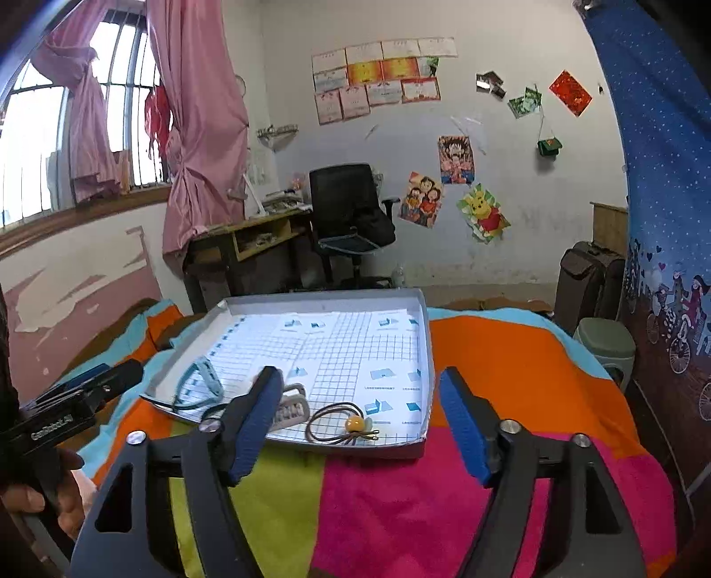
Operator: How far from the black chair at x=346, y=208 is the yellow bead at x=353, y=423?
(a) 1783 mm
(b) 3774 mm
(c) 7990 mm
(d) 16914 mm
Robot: a
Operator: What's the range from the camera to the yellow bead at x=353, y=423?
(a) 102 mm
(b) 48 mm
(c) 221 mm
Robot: c
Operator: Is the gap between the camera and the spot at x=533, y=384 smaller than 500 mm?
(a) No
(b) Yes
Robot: b
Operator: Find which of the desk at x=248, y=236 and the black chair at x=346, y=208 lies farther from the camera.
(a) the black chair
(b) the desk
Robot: a
